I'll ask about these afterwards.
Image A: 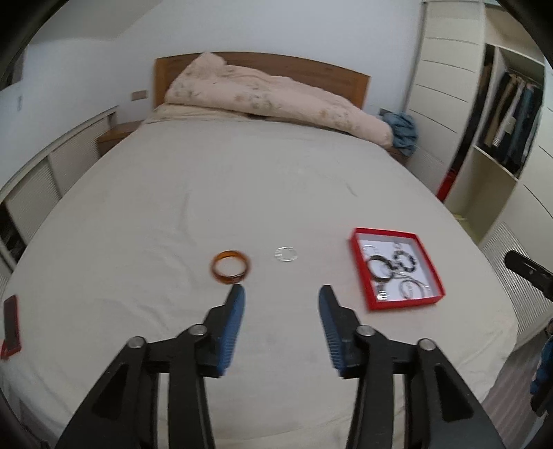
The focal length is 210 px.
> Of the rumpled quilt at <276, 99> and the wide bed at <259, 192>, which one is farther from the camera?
The rumpled quilt is further away.
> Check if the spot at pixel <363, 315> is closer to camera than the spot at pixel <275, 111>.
yes
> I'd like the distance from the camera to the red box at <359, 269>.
I'd estimate 16.9 in.
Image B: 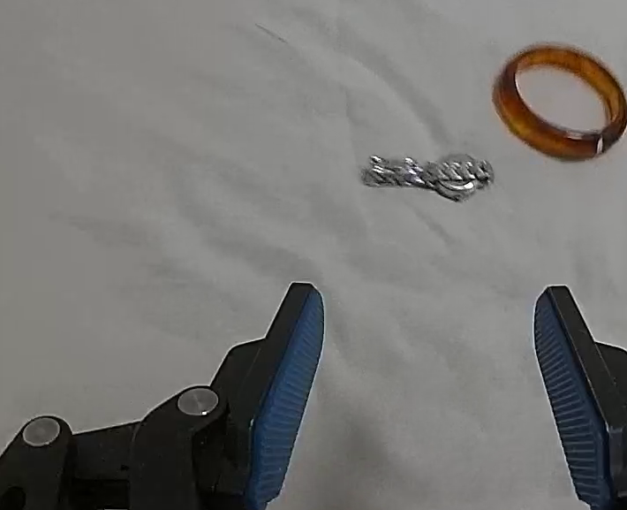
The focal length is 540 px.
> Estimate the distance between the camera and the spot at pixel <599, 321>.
Close to 8.3 in.
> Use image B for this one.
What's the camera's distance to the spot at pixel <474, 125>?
Around 10.0 in.
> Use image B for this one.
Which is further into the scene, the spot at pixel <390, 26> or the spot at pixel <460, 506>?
The spot at pixel <390, 26>.
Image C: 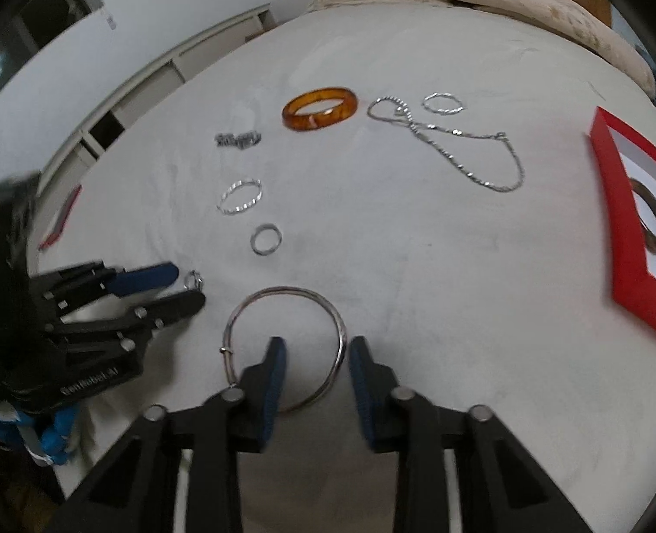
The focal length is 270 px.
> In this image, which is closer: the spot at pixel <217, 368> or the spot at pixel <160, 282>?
I'd say the spot at pixel <217, 368>.
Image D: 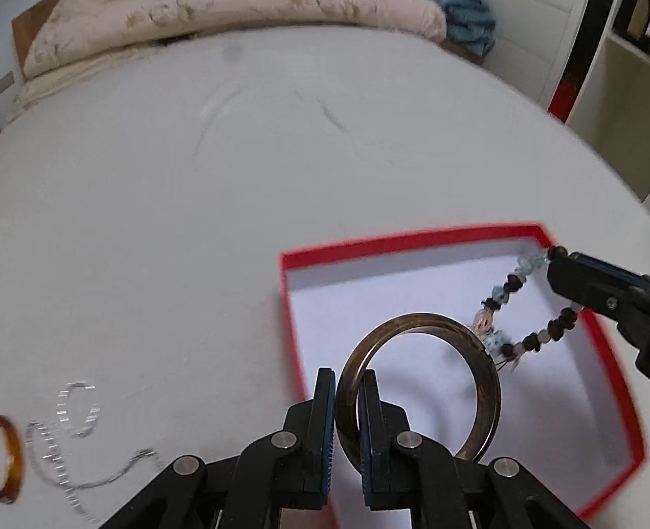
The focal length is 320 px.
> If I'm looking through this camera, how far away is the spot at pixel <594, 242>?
Estimated at 10.5 in.
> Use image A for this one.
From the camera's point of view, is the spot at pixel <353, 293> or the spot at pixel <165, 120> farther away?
That's the spot at pixel <165, 120>.
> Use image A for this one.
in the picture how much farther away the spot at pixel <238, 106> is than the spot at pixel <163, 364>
The gap is 42.8 in.
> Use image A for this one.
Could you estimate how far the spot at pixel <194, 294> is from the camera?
13.3 in from the camera.
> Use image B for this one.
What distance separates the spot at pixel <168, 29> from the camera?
The camera is 11.4 in from the spot at pixel <168, 29>.
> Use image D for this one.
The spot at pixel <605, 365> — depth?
I'd say 5.6 in.
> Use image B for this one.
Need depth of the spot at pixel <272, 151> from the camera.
The depth is 9.9 in.
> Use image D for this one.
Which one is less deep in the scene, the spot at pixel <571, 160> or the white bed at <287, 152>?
The white bed at <287, 152> is closer.
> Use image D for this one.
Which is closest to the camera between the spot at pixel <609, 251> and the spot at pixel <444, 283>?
Going with the spot at pixel <444, 283>.
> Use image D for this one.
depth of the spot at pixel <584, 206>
Its depth is about 12.3 in.
